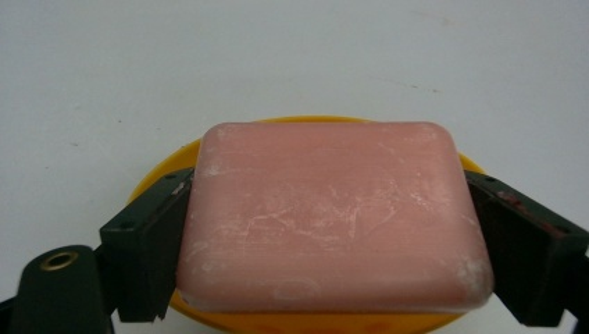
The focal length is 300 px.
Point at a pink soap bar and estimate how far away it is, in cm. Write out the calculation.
Position in the image: (332, 227)
Edges: (188, 217), (475, 217)
Size in pixels = 475 − 188 = 287 px
Physical size ≈ 6.4 cm
Depth = focal length × physical size / size in pixels = 300 × 6.4 / 287 = 6.7 cm
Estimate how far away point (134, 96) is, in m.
0.187
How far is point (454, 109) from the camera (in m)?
0.189
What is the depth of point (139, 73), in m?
0.195
